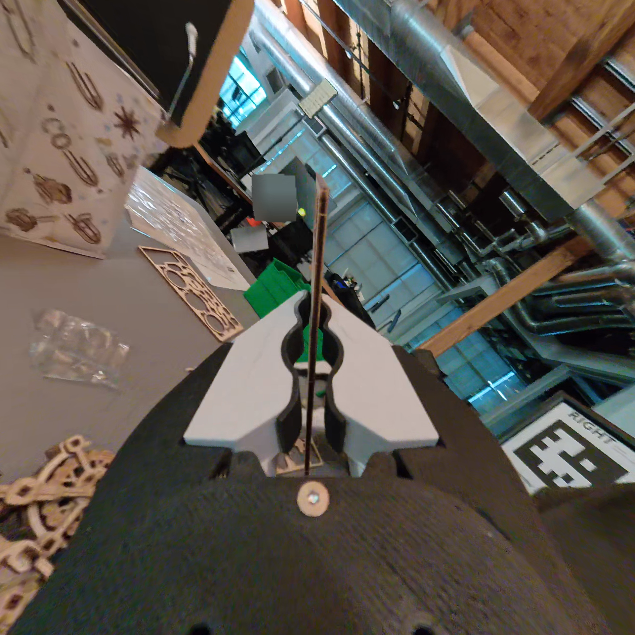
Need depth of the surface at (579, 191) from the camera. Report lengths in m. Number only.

2.05

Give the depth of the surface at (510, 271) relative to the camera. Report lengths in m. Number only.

3.62

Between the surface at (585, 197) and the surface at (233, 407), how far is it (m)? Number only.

3.01

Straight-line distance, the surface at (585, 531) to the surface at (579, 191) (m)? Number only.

2.77

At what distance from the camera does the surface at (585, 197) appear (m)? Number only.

2.04

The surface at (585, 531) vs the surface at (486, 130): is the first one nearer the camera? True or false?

True.

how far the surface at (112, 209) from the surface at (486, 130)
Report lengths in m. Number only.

2.94

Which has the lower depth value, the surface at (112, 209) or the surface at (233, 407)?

surface at (233, 407)

